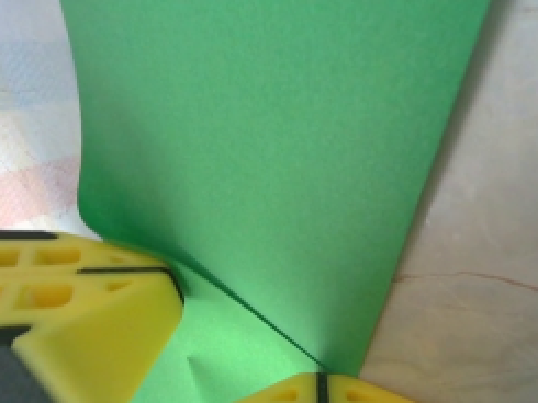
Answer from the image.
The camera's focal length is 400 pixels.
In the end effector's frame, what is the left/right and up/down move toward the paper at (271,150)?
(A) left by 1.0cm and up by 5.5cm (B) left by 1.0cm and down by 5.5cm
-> A
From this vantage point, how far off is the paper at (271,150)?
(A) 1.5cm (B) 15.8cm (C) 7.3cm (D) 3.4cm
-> C
